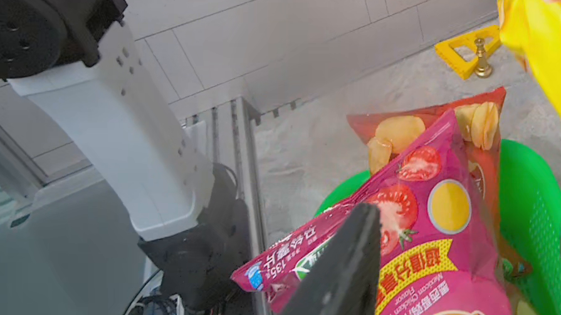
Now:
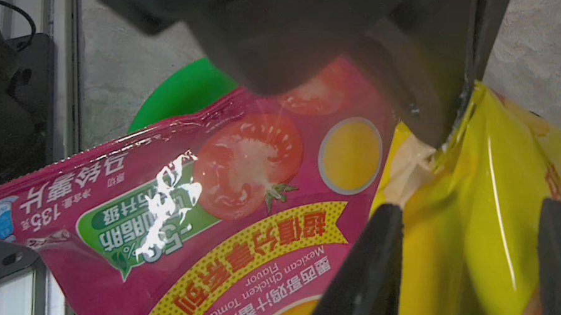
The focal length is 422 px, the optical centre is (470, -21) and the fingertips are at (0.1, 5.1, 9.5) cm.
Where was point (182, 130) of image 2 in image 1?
[344, 208]
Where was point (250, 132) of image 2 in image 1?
[383, 197]
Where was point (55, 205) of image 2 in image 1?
[282, 260]
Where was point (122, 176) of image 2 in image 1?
[315, 237]
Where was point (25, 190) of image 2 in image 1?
[264, 257]
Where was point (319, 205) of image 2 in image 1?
[434, 242]
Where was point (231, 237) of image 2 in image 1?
[381, 268]
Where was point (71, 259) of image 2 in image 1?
[293, 292]
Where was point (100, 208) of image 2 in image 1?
[306, 257]
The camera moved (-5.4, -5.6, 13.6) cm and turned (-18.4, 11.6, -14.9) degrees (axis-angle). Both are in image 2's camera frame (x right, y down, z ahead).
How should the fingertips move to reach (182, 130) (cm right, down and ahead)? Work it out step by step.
Same point in image 1: (344, 208)
Lens distortion: small, but non-square pixels can throw off triangulation
Estimated depth ≈ 23.3 cm
Right of the camera ≈ -15.9 cm
Down from the camera ≈ 7.7 cm
Offset = (right, down, depth) − fingertips = (-15.9, 7.7, 23.3) − (0.1, 5.1, 9.5) = (-16.0, 2.6, 13.8) cm
Is that point where the fingertips would close? no
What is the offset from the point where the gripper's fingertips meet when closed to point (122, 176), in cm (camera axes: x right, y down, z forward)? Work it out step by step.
Same point in image 1: (315, 237)
Lens distortion: small, but non-square pixels can throw off triangulation
Estimated depth ≈ 21.6 cm
Right of the camera ≈ -17.9 cm
Down from the camera ≈ 9.4 cm
Offset = (right, down, depth) − fingertips = (-17.9, 9.4, 21.6) − (0.1, 5.1, 9.5) = (-18.0, 4.3, 12.1) cm
Is that point where the fingertips would close? no
